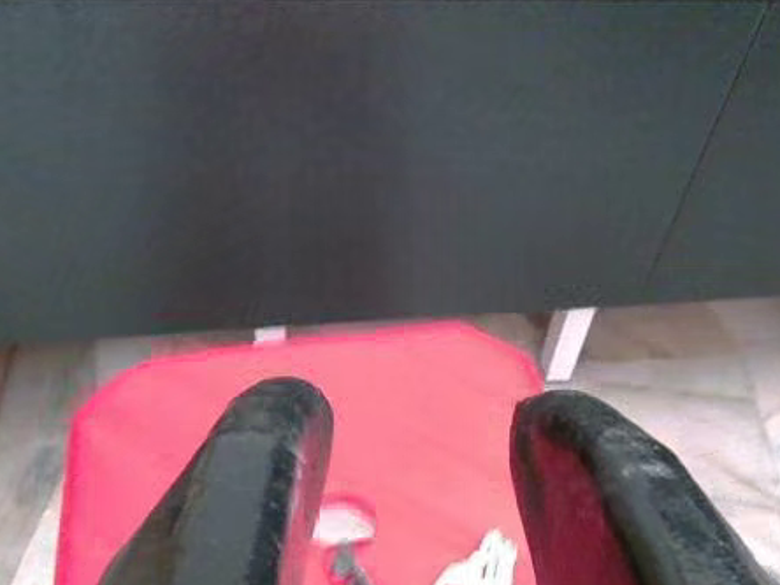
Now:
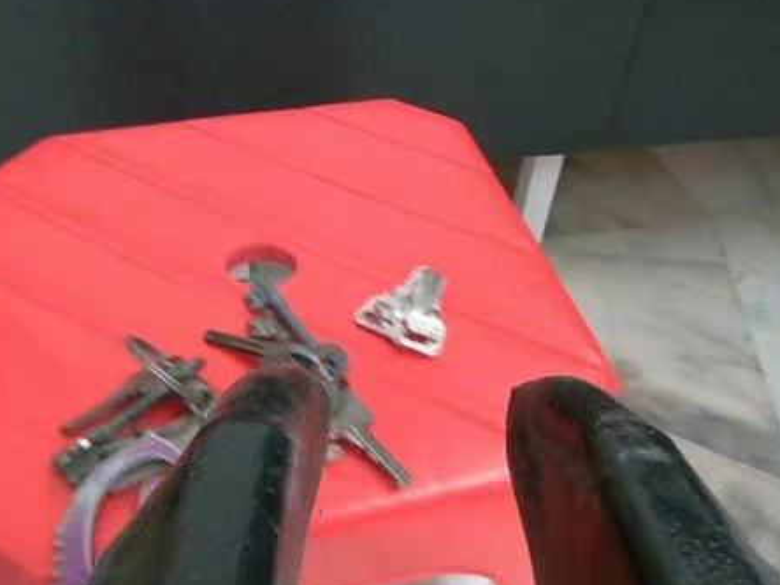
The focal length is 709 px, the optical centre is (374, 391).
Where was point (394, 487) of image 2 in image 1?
out of view
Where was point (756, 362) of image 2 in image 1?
out of view
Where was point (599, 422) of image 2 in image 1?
on the gripper
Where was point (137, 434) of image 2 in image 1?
out of view
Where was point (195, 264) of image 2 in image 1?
hidden
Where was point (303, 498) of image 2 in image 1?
on the gripper
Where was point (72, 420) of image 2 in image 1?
out of view
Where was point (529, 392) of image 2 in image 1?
on the gripper
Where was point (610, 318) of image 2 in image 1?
hidden
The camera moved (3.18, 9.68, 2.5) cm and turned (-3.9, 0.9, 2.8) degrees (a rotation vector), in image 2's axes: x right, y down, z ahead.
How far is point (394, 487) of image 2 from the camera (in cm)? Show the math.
In image 1: out of view, so can't triangulate
Estimated depth ≈ 24.3 cm
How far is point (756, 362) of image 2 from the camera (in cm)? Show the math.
In image 1: out of view, so can't triangulate
Estimated depth ≈ 89.2 cm
